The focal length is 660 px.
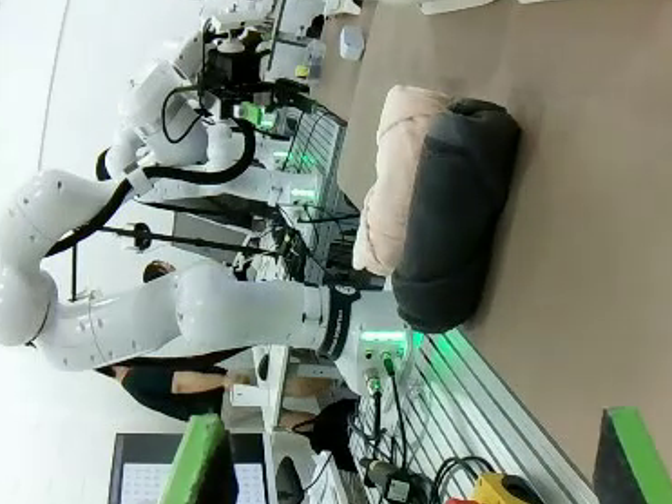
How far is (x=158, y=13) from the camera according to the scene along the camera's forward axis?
15.583ft

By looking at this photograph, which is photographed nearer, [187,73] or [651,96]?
[651,96]

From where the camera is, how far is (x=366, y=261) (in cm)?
74.3

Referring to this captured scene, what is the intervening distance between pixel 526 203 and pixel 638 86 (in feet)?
0.504

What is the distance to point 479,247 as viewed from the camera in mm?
562

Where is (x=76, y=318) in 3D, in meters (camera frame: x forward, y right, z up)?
(0.966, -0.403, -0.100)

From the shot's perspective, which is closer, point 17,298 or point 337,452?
point 17,298

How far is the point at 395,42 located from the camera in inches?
39.90

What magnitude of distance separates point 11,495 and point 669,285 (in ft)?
12.036

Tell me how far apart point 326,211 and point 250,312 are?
44.38 inches

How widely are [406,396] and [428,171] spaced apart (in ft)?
1.989

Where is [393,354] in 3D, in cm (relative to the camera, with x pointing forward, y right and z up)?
(107.4, 9.4, -16.9)

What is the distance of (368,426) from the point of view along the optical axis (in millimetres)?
1201

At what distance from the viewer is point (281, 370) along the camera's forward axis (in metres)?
2.384

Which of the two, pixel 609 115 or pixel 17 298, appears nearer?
pixel 609 115

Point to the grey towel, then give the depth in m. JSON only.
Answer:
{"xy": [450, 222], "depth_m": 0.546}

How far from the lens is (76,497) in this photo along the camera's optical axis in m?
3.263

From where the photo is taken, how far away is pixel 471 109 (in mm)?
540
